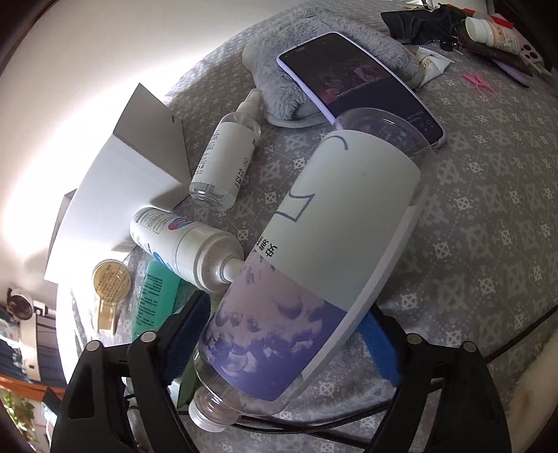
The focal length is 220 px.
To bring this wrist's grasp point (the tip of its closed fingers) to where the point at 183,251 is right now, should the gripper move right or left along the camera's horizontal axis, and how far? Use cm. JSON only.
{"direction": "left", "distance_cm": 6.7}

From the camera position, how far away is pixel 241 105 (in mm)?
184

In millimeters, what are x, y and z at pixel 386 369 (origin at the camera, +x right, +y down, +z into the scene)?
(42, 53, 63)

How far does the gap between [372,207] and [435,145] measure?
11.5 cm

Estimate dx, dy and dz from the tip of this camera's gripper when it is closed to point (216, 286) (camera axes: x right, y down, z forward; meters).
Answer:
(-0.045, 0.000, 0.013)

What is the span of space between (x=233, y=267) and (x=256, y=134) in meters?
0.126

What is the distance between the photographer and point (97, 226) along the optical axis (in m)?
0.191

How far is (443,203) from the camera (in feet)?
0.367

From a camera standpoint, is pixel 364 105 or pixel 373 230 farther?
pixel 364 105

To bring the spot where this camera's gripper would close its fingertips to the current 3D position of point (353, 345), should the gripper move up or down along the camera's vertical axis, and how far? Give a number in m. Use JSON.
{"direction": "down", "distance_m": 0.032}

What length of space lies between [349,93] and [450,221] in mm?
126

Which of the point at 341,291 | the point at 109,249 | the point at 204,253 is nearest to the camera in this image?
the point at 341,291

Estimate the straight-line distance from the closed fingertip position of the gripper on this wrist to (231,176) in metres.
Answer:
0.101

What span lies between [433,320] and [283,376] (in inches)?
3.64

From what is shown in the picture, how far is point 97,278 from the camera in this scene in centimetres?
19.3

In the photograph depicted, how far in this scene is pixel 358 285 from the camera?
0.238 ft

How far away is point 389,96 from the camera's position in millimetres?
131

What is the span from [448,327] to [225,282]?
15.0cm

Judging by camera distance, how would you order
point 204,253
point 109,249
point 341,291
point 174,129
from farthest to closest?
1. point 174,129
2. point 109,249
3. point 204,253
4. point 341,291

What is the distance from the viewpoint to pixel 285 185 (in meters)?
0.168

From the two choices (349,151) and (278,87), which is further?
(278,87)

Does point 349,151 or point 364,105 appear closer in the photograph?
point 349,151

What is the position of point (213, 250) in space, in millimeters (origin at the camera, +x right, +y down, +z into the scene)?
(-42, 11, 136)

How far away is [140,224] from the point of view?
0.179m

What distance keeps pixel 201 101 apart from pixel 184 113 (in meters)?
0.041

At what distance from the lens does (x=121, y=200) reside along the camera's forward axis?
0.614 ft

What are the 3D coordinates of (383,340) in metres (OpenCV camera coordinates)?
(0.042, 0.043, 0.071)
